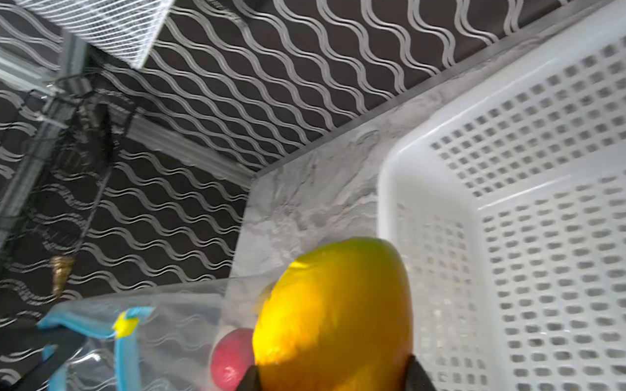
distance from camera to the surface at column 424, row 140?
Close to 278 mm.
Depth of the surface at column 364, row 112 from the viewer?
It's about 578 mm away.
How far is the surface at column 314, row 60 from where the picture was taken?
503 mm.
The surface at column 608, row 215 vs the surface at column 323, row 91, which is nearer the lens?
The surface at column 608, row 215 is closer.
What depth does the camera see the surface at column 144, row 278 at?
I'd say 699 mm.
